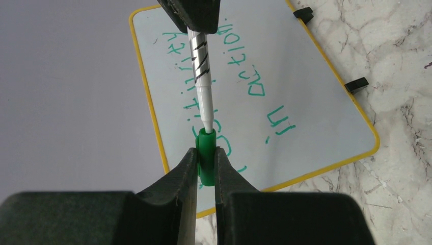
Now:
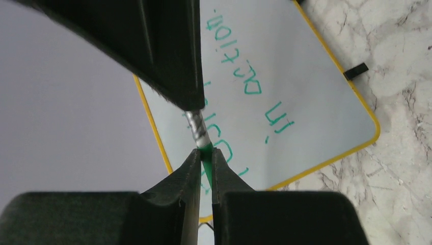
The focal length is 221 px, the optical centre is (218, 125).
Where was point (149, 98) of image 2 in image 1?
[152, 88]
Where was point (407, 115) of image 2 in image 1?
[405, 130]
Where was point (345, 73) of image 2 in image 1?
[346, 85]
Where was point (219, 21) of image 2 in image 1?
[229, 29]
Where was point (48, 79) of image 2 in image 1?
[49, 71]
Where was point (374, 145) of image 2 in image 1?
[372, 160]
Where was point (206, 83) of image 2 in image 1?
[212, 80]
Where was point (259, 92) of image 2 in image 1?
[262, 94]
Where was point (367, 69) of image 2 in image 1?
[367, 83]
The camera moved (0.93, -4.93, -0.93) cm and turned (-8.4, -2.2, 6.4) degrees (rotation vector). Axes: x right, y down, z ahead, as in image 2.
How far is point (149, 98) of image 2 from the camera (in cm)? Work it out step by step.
Same point in image 1: (152, 88)
Lens distortion: small
With the camera's turn undone = (152, 88) rotated by (8.4, 2.2, -6.4) degrees = (153, 62)
Shift in y = 62 − 98 = -36 px
Pixels from centre = 62 − 125 = -63 px
Depth = (focal length × move down − pixels from centre × move ahead) ÷ shift = (221 × (-4.93) − (-63) × (-0.93)) ÷ (-36) = (-1089.53 − 58.59) ÷ (-36) = -1148.12 ÷ (-36) = 31.9 cm
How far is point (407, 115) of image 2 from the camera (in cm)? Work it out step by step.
Same point in image 1: (405, 130)
Lens distortion: small
With the camera's turn undone = (405, 130) rotated by (8.4, 2.2, -6.4) degrees = (421, 75)
Shift in y = 75 − 115 = -40 px
Pixels from centre = 75 − 125 = -50 px
Depth = (focal length × move down − pixels from centre × move ahead) ÷ shift = (221 × (-4.93) − (-50) × (-0.93)) ÷ (-40) = (-1089.53 − 46.5) ÷ (-40) = -1136.03 ÷ (-40) = 28.4 cm
